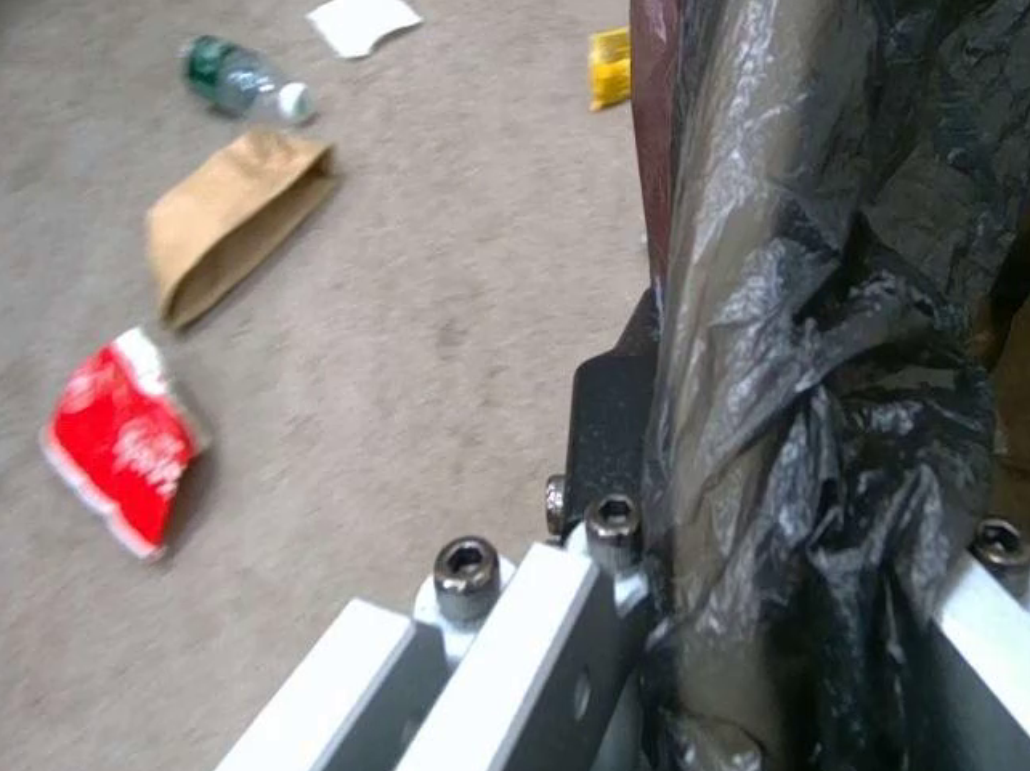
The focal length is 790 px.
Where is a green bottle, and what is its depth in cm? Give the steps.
Position in the image: (238, 79)
Edges: (184, 61), (311, 113)
Size in the image = √((311 - 184)² + (113 - 61)²) = 137 px
Real size ≈ 16.3 cm
Depth = focal length · real size / size in the image = 790 · 16.3 / 137 = 94.0 cm
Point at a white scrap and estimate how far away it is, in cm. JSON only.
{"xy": [361, 20], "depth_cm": 98.0}
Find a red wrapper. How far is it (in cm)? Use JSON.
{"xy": [119, 457], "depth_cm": 59.9}
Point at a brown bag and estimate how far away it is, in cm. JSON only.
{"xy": [235, 218], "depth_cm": 71.1}
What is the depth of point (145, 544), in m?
0.574
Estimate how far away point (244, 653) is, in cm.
53.7
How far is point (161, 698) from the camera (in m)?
0.526
